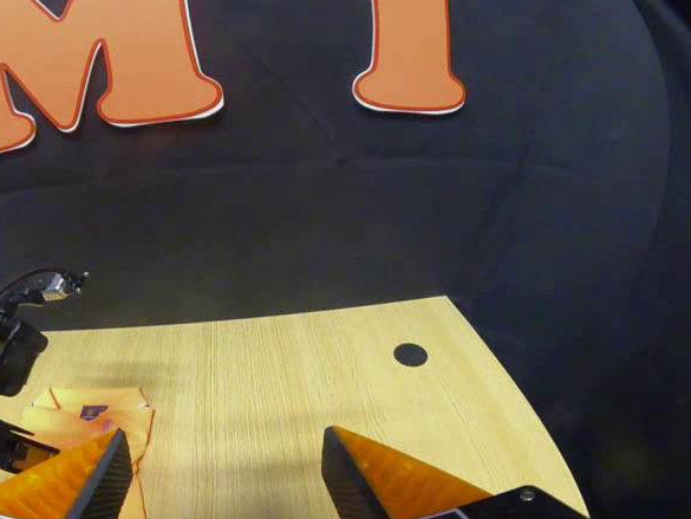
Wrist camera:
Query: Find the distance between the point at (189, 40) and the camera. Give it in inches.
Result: about 12.6 inches
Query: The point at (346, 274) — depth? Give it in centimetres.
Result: about 59.8 centimetres
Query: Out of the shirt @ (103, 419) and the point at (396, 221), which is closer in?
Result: the shirt @ (103, 419)
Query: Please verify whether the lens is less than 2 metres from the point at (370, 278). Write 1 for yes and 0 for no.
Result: 1
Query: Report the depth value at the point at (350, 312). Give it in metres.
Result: about 0.639 metres
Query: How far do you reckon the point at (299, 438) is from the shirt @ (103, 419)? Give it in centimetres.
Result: about 24.7 centimetres
